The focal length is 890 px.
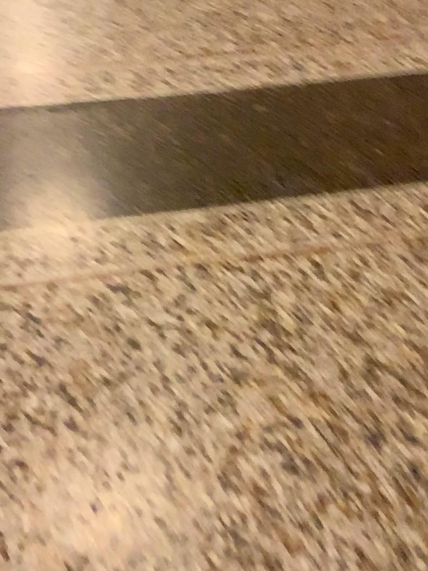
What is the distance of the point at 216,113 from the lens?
2.37 metres

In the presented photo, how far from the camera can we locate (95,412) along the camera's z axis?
1.56 metres

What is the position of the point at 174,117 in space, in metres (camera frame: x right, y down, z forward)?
(-0.10, -0.45, 2.34)

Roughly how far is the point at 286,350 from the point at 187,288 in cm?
26

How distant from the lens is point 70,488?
4.72 ft

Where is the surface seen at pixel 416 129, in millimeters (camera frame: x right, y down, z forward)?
(540, -415, 2366)

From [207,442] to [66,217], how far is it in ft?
2.28

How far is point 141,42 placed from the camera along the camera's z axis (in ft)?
8.78

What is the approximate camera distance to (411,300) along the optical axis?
1834 mm

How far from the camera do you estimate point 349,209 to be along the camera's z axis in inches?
81.9

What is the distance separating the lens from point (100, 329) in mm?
1721

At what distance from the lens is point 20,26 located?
2.72m

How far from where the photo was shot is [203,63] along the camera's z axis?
2.59 meters

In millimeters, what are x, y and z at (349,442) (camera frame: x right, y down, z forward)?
(232, 268, 1545)
